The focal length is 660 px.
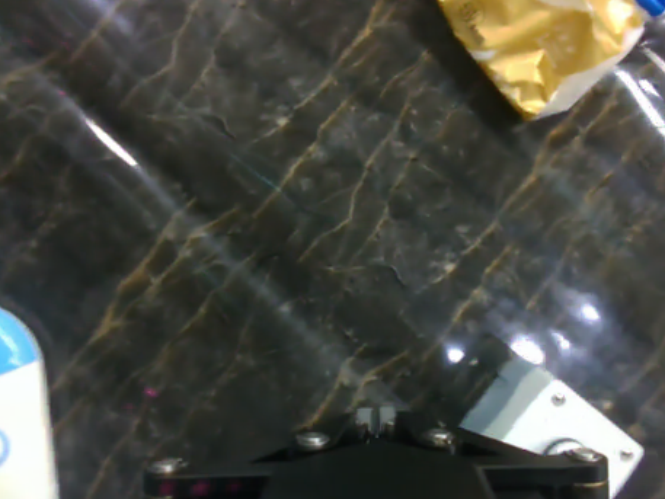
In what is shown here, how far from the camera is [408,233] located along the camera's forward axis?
16.97 inches

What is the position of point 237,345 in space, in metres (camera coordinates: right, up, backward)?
(-0.061, -0.062, -0.432)

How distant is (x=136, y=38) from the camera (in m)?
0.422

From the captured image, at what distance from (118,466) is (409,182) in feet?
0.855

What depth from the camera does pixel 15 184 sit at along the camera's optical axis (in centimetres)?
42.6

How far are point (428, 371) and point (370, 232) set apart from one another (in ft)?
0.332

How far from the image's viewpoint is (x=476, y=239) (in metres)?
0.432

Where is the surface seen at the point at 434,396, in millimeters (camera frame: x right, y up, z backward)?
(68, -98, -437)

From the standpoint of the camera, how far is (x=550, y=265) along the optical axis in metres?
0.434

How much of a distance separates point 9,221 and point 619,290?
39.7 cm

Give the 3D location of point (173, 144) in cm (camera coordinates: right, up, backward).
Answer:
(-10.0, 6.6, -42.5)

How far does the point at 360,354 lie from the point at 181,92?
20.3cm

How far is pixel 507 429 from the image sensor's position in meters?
0.370

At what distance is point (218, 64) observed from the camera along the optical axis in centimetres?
42.4

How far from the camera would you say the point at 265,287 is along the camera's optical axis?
0.430 metres

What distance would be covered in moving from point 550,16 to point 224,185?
0.226 m

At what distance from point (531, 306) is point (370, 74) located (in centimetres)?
18.8

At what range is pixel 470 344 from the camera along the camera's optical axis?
0.436m
